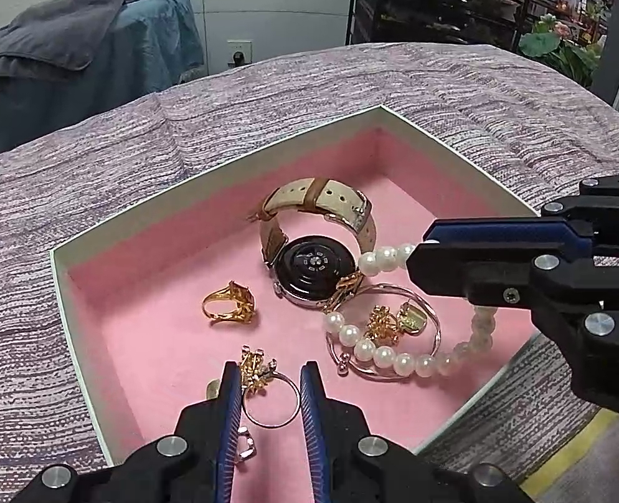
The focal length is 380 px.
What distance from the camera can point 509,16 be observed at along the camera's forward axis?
667 millimetres

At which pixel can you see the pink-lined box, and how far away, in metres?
(208, 184), 0.178 metres

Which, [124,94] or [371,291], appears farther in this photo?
[124,94]

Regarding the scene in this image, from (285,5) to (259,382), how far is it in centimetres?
127.4

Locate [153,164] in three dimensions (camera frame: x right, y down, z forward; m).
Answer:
(-0.111, -0.064, 0.254)

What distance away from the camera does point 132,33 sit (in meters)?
0.613

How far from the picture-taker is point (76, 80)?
1.897 ft

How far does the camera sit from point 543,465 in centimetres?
12.7

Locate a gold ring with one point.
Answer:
(231, 303)

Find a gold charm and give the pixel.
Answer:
(254, 371)

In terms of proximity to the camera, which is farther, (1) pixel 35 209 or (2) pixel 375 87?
(2) pixel 375 87

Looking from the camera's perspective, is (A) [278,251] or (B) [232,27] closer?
(A) [278,251]

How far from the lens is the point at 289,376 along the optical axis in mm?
160

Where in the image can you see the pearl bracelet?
(395, 358)

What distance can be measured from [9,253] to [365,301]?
22.4 centimetres

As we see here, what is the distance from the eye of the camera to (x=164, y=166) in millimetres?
253

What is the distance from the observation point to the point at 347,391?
0.509ft

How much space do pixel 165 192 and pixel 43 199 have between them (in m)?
0.149

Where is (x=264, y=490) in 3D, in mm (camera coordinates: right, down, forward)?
(-16, 92, 127)

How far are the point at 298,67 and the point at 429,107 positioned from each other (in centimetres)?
14.2

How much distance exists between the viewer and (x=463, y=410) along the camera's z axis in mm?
100

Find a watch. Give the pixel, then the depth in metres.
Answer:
(315, 252), 0.191 metres
